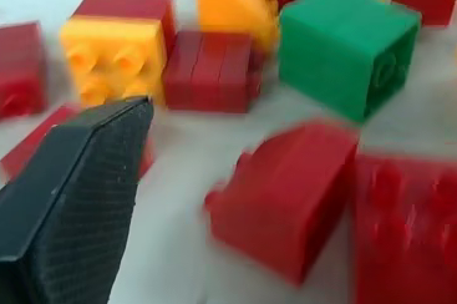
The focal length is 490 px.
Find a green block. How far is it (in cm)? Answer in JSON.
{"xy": [346, 49], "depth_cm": 17.0}
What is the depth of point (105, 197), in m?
0.077
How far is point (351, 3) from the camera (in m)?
0.188
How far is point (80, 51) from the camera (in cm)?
16.4
